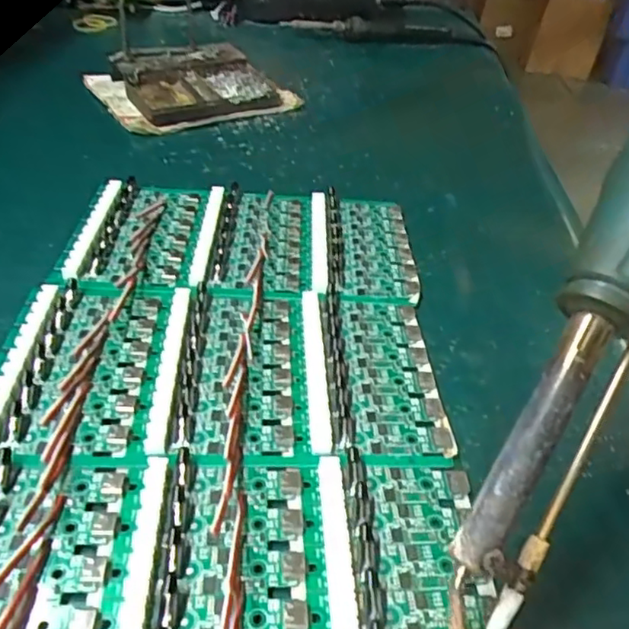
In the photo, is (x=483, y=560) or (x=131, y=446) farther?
(x=131, y=446)

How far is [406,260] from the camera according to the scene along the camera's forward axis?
33.8 cm

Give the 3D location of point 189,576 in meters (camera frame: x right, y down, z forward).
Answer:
(-0.040, 0.085, 0.193)

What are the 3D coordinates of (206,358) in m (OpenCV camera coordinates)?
(-0.048, 0.020, 0.268)

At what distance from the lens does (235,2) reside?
2.223 feet

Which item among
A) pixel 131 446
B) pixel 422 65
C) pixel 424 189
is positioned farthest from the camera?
pixel 422 65

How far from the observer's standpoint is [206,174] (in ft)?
1.321

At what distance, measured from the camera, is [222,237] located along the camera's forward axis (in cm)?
33.8

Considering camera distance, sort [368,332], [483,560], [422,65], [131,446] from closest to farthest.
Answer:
[483,560] → [131,446] → [368,332] → [422,65]

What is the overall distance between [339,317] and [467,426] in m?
0.081

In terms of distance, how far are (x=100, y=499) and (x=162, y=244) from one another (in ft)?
0.524

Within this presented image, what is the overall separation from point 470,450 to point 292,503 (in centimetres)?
7.8

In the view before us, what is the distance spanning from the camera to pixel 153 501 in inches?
8.17

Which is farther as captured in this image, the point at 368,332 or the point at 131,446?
the point at 368,332

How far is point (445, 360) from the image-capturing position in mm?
284

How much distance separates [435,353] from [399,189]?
0.161m

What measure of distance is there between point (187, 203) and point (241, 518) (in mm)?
218

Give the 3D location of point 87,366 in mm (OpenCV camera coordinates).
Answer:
(-97, 22, 256)

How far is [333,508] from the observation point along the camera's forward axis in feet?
0.698

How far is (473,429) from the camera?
253 millimetres

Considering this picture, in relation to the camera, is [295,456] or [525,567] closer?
[525,567]

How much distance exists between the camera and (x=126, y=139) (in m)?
0.437

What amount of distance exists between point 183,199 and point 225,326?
0.397 ft
